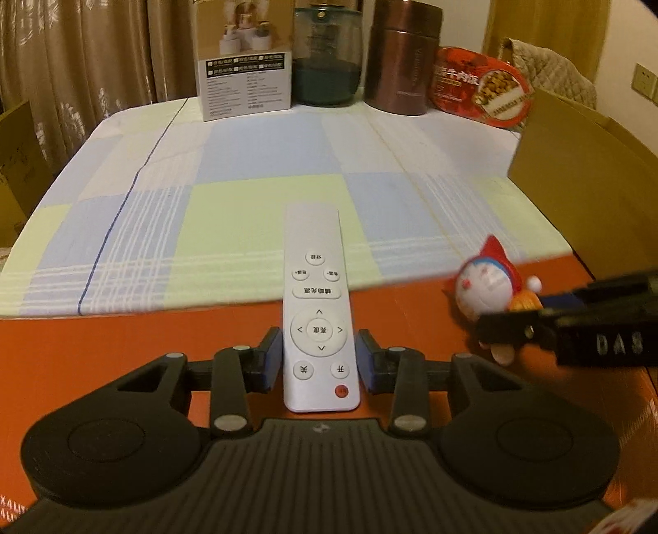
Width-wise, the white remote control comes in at 0.036 m.
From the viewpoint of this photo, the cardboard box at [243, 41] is 0.318 m away.
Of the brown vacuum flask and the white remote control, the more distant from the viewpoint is the brown vacuum flask.
